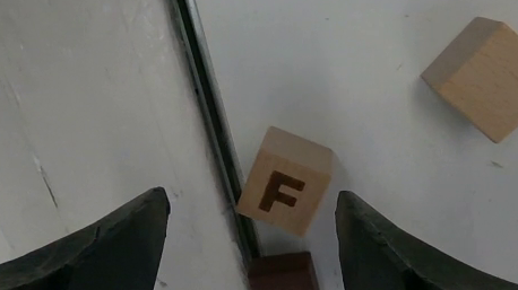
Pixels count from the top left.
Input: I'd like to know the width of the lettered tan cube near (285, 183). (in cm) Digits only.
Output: 2.9
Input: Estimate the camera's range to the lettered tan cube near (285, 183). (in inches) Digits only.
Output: 6.8
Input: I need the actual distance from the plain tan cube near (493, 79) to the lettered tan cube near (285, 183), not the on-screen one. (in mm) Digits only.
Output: 82
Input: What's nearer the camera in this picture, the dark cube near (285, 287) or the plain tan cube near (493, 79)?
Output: plain tan cube
